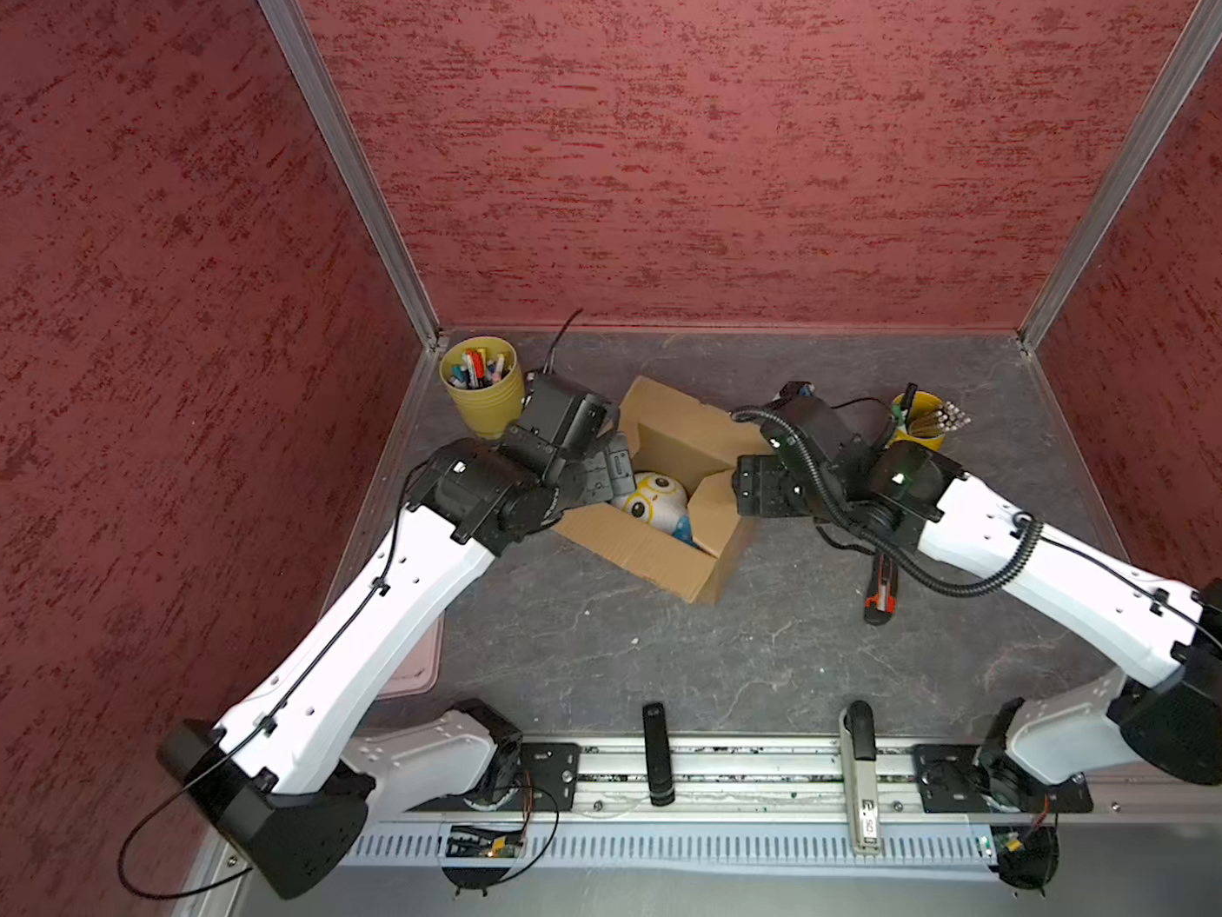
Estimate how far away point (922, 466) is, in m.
0.527
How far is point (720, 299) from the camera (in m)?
1.211
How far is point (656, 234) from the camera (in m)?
1.088
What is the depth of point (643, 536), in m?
0.785
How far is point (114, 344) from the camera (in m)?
0.597
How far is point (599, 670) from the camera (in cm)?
83.9
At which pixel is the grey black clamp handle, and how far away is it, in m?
(858, 736), 0.742 m
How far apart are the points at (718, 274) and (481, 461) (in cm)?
75.6
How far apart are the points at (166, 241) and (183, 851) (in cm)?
66.3
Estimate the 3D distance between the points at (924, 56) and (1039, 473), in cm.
67.0
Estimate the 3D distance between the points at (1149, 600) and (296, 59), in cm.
111.6
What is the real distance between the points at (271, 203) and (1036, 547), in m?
0.943
